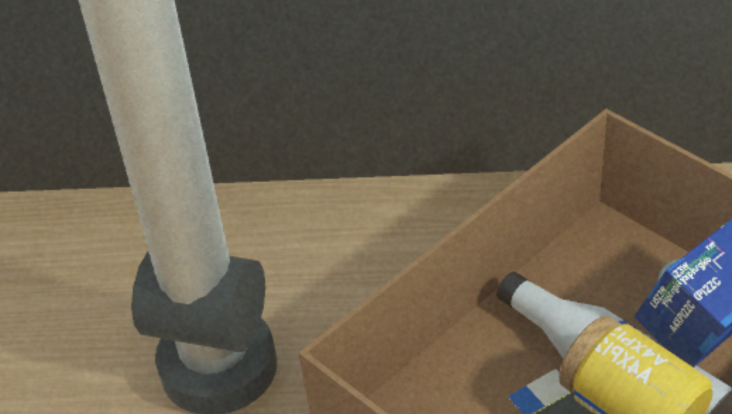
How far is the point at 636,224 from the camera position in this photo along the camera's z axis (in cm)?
119.5

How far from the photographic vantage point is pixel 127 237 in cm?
124.4

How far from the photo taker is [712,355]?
42.08 inches

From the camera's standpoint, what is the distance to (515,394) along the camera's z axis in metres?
1.055

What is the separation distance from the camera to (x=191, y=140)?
90.1 centimetres

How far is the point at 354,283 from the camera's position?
117.2 centimetres

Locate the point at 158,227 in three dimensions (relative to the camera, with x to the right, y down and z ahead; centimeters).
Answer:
(-16.0, 1.6, 94.3)

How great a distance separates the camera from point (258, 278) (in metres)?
1.043

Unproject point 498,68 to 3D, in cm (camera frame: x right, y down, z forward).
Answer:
(14.6, -15.3, 132.7)

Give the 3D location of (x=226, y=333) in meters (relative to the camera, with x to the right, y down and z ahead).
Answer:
(-0.115, 0.104, 0.996)

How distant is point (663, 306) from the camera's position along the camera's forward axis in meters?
0.970

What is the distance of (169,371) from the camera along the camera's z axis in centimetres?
106.8
